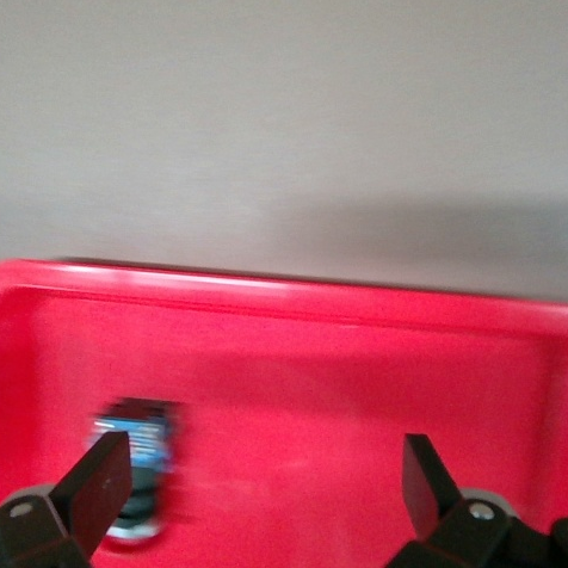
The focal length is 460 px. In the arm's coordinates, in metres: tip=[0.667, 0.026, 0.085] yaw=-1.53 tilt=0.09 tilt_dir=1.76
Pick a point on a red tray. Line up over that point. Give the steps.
Red tray: at (301, 380)
Spot straight below the gripper: (291, 384)
Error right in the image ≈ 0.005 m
Error up in the image ≈ 0.003 m
Image right, in the arm's axes = (cos(yaw), sin(yaw)) = (cos(-1.53), sin(-1.53)) = (0.041, -0.999)
Image up, in the arm's axes = (-sin(yaw), cos(yaw)) = (0.999, 0.041)
Move = error right × image right + error up × image up = 0.005 × (0.041, -0.999) + 0.003 × (0.999, 0.041) = (0.003, -0.005) m
Target = tip + move = (0.667, 0.026) + (0.003, -0.005) = (0.670, 0.021) m
Distance to move = √(0.003² + (-0.005)²) = 0.006 m
Already lined up (within 0.02 m)? 0.006 < 0.02, so yes
